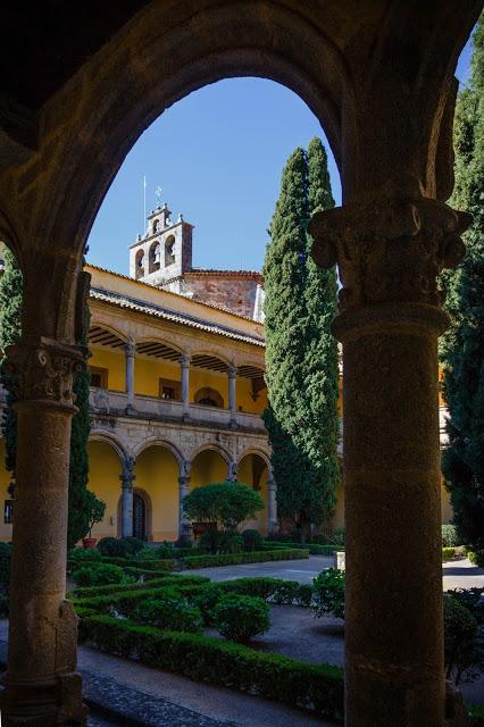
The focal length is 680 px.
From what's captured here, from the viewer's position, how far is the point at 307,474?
20.2 m

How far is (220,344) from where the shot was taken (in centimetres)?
2328

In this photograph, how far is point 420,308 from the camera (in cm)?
229

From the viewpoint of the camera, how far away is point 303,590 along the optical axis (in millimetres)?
9875

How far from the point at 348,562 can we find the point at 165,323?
19.2 m

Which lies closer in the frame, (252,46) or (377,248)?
(377,248)

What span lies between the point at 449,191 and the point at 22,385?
282 centimetres

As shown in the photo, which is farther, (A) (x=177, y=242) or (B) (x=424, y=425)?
(A) (x=177, y=242)

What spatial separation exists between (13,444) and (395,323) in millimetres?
11077

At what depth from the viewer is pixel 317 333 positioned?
20891 mm

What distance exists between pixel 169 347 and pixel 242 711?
17574mm

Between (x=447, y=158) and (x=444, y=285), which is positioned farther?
(x=444, y=285)

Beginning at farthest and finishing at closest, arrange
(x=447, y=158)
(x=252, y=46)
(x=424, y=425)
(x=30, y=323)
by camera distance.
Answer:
1. (x=30, y=323)
2. (x=252, y=46)
3. (x=447, y=158)
4. (x=424, y=425)

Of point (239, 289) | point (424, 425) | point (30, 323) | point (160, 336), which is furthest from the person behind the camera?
point (239, 289)

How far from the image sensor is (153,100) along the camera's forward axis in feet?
12.4

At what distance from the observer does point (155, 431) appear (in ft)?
66.8

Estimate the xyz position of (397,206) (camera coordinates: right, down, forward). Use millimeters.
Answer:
(531, -539, 2316)

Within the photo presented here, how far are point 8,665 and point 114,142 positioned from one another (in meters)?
3.07

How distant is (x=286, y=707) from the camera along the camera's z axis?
187 inches

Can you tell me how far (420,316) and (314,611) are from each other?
7.88m

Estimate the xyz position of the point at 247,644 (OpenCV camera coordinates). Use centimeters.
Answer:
(5, 292, 702)

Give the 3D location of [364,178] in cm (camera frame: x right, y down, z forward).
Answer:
(43, -66, 241)

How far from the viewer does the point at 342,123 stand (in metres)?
2.60
